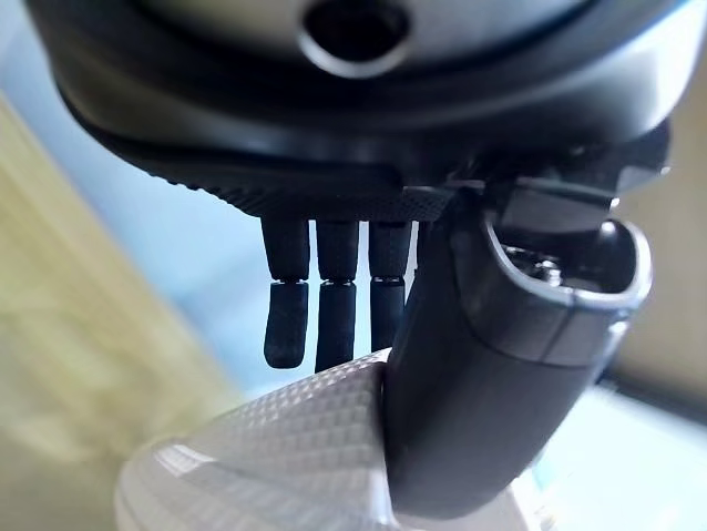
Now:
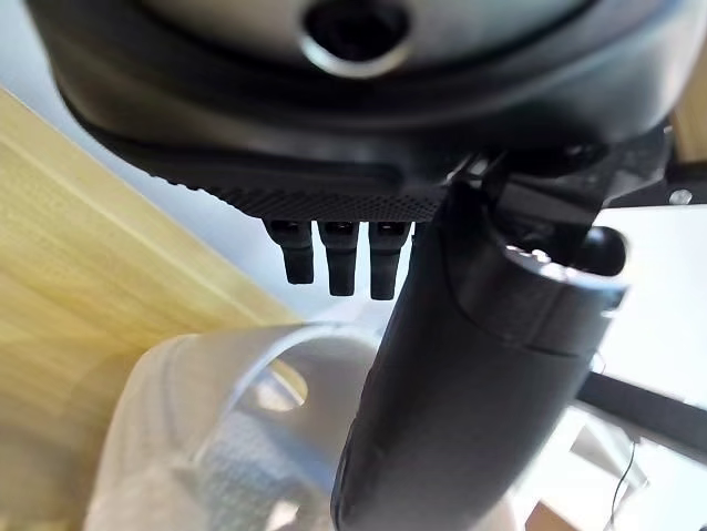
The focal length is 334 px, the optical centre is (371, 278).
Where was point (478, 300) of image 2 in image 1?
on the gripper
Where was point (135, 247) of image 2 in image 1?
[98, 302]
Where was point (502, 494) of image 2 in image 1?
on the gripper
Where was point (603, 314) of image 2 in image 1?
on the gripper
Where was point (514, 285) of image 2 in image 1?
on the gripper
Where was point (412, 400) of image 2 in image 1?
on the gripper
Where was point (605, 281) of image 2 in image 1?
on the gripper
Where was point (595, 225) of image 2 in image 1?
on the gripper
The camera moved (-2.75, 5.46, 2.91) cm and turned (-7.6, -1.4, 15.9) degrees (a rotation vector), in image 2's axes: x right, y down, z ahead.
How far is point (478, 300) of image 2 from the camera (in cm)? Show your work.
Same point in image 1: it moves with the camera, so can't triangulate
Estimated depth: about 5.5 cm
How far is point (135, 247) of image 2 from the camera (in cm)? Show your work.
Same point in image 1: (98, 302)
Lens distortion: small
With the camera's turn undone = (98, 302) rotated by (7.6, 1.4, -15.9) degrees = (126, 329)
Shift in y = 329 - 247 = 82 px
Pixels from centre = 329 - 278 = 51 px
Depth = (focal length * move down - pixels from centre * move ahead) / shift = (334 * 5.46 - 51 * 2.91) / 82 = (1823.64 - 148.41) / 82 = 1675.23 / 82 = 20.4 cm
